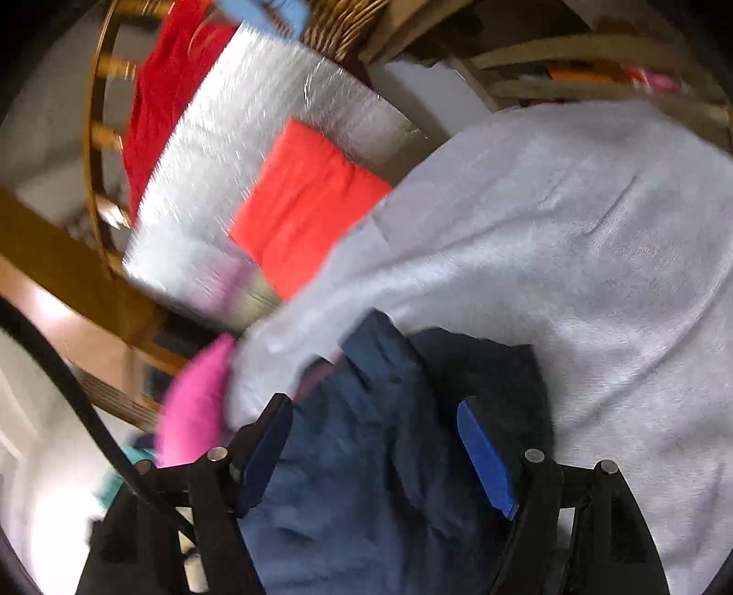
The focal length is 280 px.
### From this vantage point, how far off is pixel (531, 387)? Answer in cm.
15.5 cm.

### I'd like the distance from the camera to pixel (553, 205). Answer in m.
Its depth is about 0.193 m.

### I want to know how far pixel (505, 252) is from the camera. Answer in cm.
21.9 cm from the camera.

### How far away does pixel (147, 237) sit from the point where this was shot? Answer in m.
It's about 0.674 m away.

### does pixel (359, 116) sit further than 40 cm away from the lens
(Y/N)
Y.

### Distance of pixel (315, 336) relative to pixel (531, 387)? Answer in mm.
~383 mm

